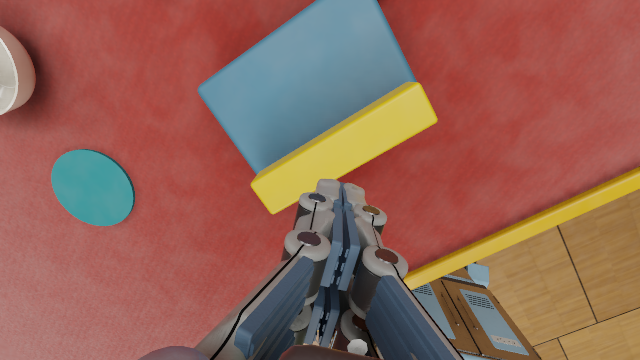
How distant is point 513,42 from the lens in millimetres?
347

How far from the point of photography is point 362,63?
0.287 meters

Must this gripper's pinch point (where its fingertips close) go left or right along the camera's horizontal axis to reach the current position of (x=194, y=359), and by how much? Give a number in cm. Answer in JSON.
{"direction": "left", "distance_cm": 2.7}

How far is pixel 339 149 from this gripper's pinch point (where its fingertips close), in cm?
13.2

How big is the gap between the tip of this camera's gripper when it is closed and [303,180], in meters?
0.135

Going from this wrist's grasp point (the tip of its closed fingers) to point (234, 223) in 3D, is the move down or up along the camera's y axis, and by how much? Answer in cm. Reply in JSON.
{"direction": "down", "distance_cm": 3.8}

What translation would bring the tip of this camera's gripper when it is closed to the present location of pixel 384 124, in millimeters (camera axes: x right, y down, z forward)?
(51, -77, 110)

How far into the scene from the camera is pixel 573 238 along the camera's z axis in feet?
4.205

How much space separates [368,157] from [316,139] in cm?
5.4

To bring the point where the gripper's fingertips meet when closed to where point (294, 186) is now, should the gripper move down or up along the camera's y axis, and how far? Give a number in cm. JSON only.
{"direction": "up", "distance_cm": 2.2}

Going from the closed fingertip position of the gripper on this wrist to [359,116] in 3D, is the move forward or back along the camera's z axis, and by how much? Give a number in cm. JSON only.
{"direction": "forward", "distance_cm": 11.2}

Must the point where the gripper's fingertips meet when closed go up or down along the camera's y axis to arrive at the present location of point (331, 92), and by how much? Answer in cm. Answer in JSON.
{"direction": "up", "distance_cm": 11.7}

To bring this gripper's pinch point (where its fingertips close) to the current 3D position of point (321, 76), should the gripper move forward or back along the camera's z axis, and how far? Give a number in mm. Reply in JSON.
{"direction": "forward", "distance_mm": 146}

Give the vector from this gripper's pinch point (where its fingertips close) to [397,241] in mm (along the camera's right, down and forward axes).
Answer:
(111, 65, 295)

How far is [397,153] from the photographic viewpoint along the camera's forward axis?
0.397m

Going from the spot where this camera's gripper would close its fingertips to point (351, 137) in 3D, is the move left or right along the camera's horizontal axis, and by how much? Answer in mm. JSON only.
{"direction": "right", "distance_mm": 23}

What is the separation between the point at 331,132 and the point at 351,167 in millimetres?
37

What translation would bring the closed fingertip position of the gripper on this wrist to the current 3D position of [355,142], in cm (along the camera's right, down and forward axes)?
(2.6, -6.2, 11.6)

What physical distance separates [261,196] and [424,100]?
0.563ft

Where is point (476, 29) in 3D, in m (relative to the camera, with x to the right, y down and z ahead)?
(0.184, -0.177, 0.344)
